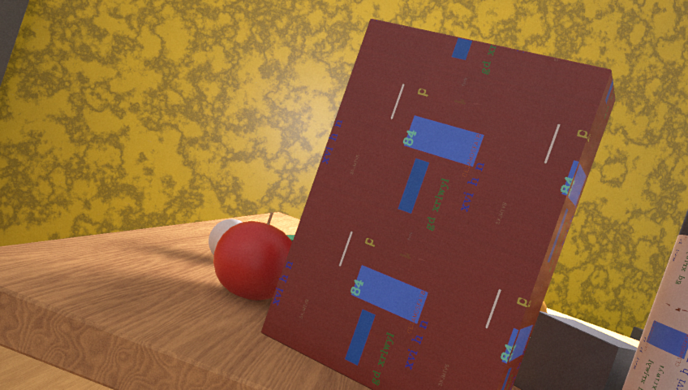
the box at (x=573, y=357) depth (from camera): 19.3 inches
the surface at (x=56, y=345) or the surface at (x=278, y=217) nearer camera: the surface at (x=56, y=345)
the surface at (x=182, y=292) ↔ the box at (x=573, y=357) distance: 11.9 inches
